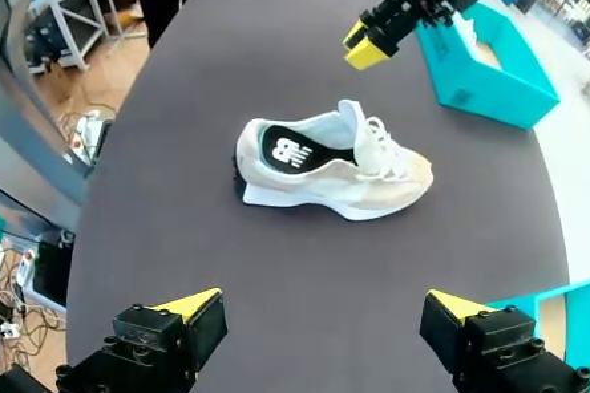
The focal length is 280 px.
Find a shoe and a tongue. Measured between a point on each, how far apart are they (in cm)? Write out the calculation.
Shoe: pixel (330, 171), depth ~ 31.3 cm
Tongue: pixel (366, 149), depth ~ 30.8 cm
Gap across the image ~ 4.7 cm
Depth gap = 31.3 - 30.8 = 0.5 cm
Total distance = sqrt(gap across the image**2 + depth gap**2) = sqrt(4.7**2 + 0.5**2) = 4.7 cm
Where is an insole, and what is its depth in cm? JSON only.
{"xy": [289, 152], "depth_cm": 33.8}
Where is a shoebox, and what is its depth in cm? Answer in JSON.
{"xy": [493, 76], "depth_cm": 44.4}
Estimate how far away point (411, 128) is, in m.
0.501
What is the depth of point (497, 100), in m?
0.504
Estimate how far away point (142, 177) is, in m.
0.374
